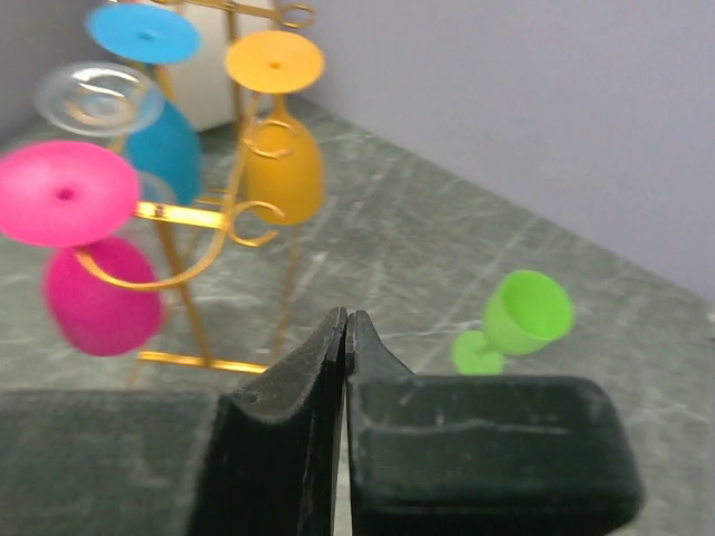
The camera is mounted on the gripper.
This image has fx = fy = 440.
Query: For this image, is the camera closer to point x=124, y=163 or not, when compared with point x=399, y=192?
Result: Yes
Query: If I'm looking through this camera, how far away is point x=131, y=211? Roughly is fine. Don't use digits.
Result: Twenty-five centimetres
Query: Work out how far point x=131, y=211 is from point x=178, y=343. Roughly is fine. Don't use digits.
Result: Thirty-four centimetres
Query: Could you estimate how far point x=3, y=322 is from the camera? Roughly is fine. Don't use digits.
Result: Fifty-three centimetres
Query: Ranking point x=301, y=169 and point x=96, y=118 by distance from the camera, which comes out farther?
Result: Point x=301, y=169
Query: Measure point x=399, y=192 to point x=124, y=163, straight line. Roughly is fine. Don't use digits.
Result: Fifty-two centimetres
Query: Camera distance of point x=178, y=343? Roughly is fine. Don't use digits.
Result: Fifty-five centimetres
